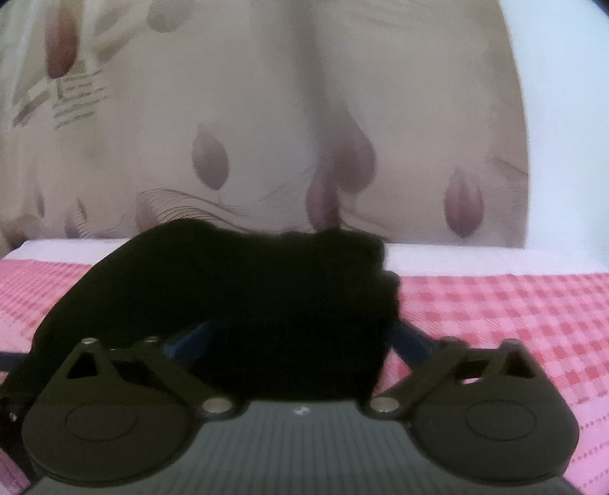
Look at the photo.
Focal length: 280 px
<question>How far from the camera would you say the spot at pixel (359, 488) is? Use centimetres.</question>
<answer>3.2 cm</answer>
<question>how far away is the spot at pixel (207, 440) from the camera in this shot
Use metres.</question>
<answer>0.044 m</answer>
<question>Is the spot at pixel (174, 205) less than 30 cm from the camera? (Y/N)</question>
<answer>N</answer>
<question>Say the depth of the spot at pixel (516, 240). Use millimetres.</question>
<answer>279 mm</answer>
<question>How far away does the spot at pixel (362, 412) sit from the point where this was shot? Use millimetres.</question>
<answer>53 mm</answer>
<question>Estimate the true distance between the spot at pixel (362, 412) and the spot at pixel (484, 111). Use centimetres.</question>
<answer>31.9 cm</answer>
